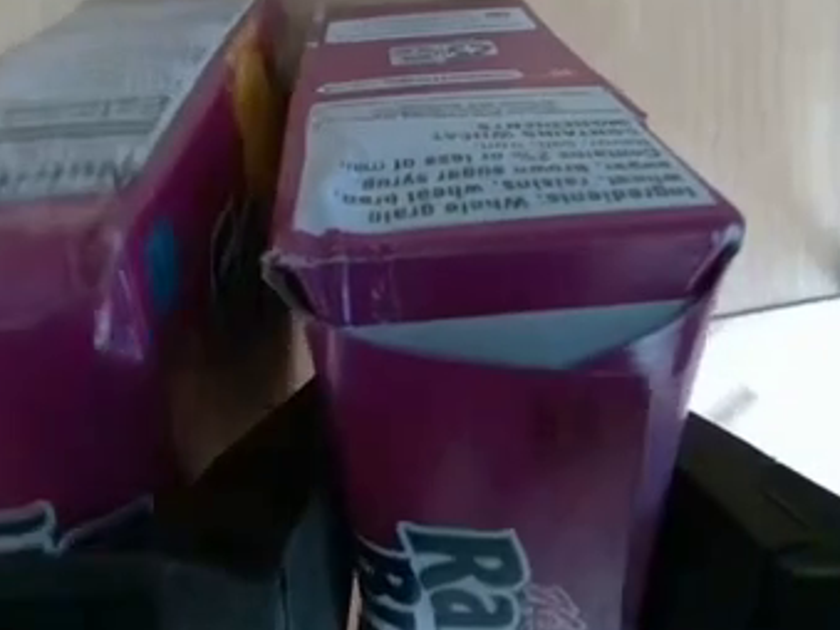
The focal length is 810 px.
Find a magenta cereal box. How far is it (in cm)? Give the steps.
Pixel: (491, 286)
Edge pixels: (313, 350), (700, 350)
Span in pixels = 700 − 313 = 387 px
Physical span ≈ 3.2 cm
Distance = focal length × physical span / span in pixels = 810 × 3.2 / 387 = 6.7 cm
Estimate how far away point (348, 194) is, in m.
0.070
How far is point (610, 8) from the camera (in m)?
0.175
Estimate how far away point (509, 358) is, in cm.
6.4
